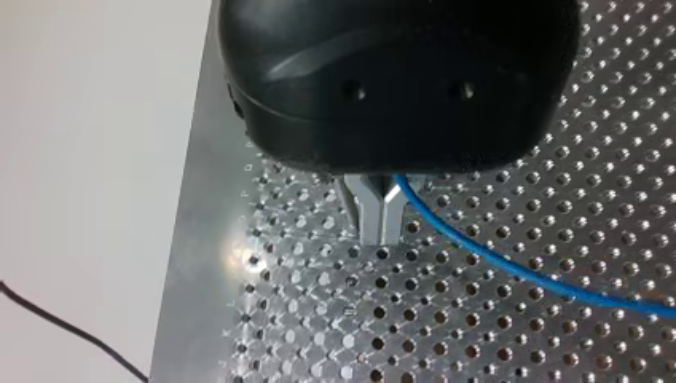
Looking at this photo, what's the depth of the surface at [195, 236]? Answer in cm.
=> 35.4 cm
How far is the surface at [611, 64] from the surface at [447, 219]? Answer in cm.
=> 16.7 cm
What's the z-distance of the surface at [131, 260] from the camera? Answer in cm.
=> 35.9 cm
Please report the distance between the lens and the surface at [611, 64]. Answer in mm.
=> 354 mm
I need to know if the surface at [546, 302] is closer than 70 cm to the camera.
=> yes
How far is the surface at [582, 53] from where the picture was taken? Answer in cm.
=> 35.9 cm
